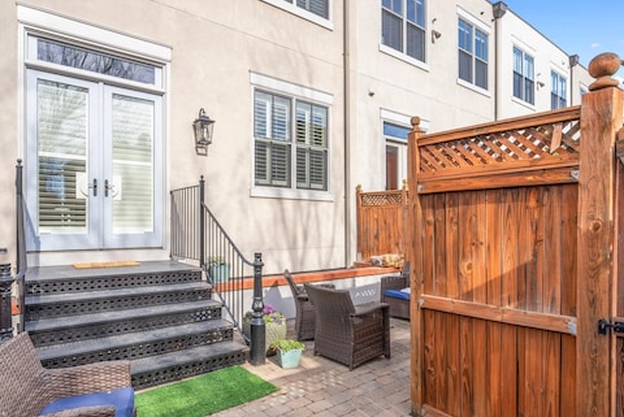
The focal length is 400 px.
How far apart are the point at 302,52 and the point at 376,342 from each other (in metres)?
5.42

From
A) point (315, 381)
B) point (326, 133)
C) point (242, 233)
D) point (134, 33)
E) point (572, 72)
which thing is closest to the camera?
point (315, 381)

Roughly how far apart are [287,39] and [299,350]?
5.49 meters

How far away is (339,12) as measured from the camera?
27.4 feet

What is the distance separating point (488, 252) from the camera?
10.0ft

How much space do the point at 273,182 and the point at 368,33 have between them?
4.14m

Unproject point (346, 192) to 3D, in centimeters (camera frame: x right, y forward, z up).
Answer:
(70, 844, 31)

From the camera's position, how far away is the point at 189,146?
6.04m

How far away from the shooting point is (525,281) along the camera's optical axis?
2856 millimetres

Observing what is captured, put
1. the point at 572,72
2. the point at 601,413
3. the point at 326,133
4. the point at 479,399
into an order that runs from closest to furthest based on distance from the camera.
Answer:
1. the point at 601,413
2. the point at 479,399
3. the point at 326,133
4. the point at 572,72

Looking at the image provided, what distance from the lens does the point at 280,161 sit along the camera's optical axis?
24.0ft

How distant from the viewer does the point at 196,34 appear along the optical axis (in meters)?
6.22

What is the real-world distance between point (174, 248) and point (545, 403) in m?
4.86

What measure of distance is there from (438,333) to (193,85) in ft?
16.2

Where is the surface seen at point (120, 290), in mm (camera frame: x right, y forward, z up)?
(-2236, 4537, -955)

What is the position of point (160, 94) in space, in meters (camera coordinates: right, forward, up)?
(-2.22, 5.85, 1.66)

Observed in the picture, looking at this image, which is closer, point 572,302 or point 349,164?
point 572,302

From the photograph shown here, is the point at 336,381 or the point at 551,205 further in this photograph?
the point at 336,381

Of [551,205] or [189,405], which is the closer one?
[551,205]

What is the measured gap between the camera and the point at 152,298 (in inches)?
182

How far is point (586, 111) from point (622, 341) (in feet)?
4.54

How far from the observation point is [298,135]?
7.61 m

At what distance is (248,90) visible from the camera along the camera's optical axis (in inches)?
269
